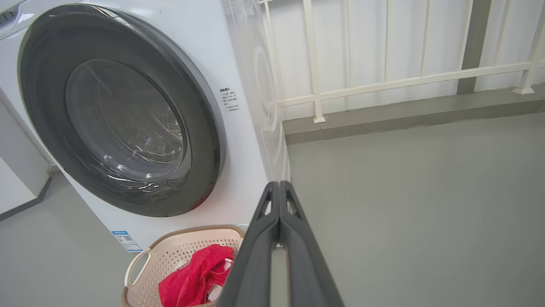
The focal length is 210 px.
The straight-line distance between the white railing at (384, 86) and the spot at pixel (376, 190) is 0.78 metres.
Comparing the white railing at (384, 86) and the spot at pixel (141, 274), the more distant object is the white railing at (384, 86).
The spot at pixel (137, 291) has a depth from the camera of 0.53 metres.
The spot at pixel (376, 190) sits 0.83 metres from the camera.
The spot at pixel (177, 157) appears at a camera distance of 0.56 metres.
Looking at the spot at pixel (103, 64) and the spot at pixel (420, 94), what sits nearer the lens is the spot at pixel (103, 64).
